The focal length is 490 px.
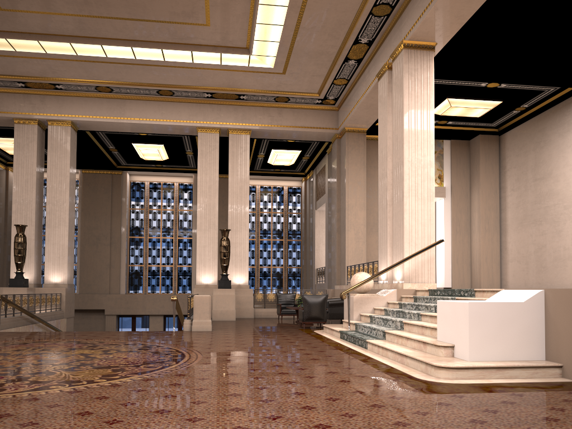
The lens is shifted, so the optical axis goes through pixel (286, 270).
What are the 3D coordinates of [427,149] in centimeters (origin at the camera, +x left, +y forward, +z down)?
(-306, 1069, -263)

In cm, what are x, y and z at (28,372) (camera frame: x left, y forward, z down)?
(290, 554, 114)

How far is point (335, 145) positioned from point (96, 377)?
1369 centimetres

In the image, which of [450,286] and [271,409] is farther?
[450,286]

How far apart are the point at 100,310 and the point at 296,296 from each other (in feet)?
34.8

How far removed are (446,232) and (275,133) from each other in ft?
22.8

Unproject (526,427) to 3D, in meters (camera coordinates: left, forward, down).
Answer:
(-1.65, 3.38, 1.08)

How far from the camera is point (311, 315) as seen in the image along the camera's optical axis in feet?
38.6

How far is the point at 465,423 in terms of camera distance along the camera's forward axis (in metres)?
3.47

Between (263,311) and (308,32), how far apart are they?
8.48 m

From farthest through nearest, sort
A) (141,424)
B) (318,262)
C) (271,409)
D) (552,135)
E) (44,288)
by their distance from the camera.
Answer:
(318,262) > (44,288) > (552,135) > (271,409) > (141,424)

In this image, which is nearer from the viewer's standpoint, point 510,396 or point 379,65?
point 510,396

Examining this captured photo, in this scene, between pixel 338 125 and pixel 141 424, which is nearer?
pixel 141 424

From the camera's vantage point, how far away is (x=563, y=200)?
13.9 metres

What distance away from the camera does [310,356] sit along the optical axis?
22.7ft

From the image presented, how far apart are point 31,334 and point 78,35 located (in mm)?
7794

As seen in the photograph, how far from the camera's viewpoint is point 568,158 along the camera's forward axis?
45.2 ft

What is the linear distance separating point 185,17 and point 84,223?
516 inches

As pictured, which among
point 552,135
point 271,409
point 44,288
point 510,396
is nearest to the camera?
point 271,409

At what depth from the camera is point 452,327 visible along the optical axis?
5.90m

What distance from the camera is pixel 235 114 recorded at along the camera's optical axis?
16.5m

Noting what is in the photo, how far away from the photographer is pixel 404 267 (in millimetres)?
10521

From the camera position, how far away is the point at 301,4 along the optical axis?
10985 mm
